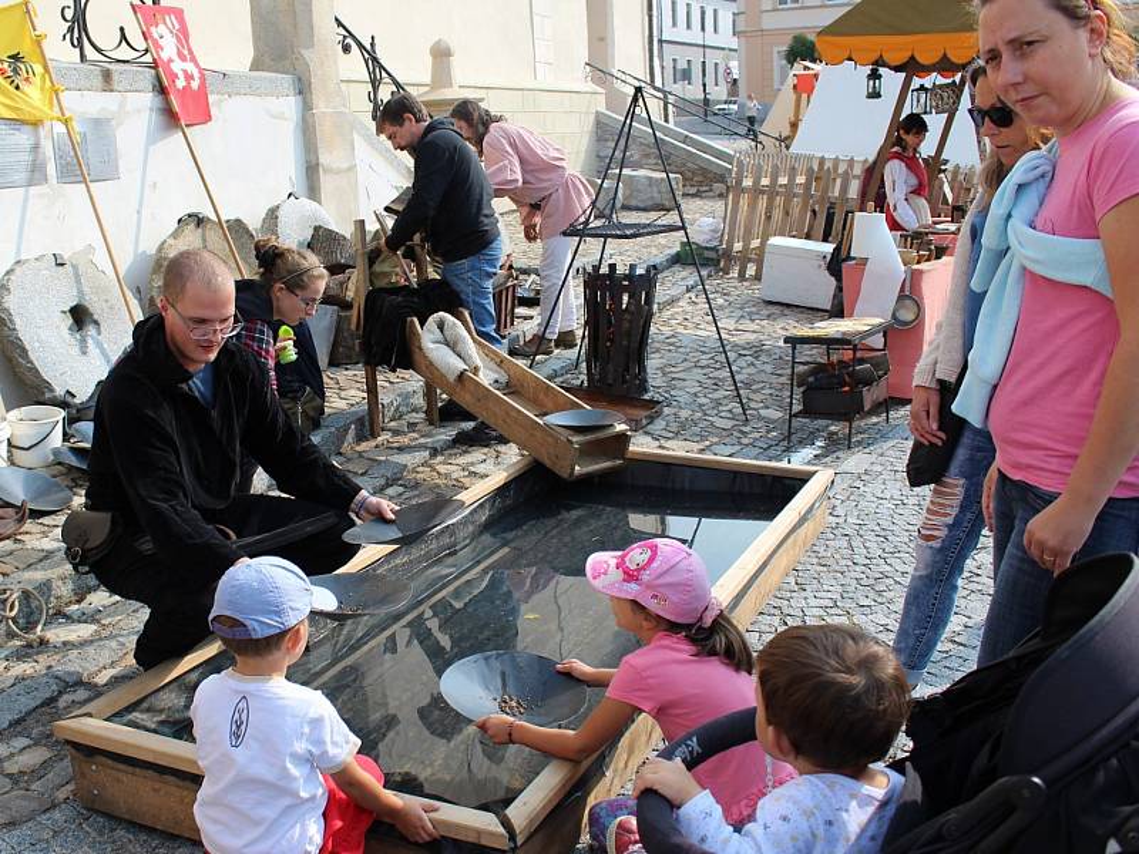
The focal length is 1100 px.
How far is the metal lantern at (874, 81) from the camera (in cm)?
1134.8
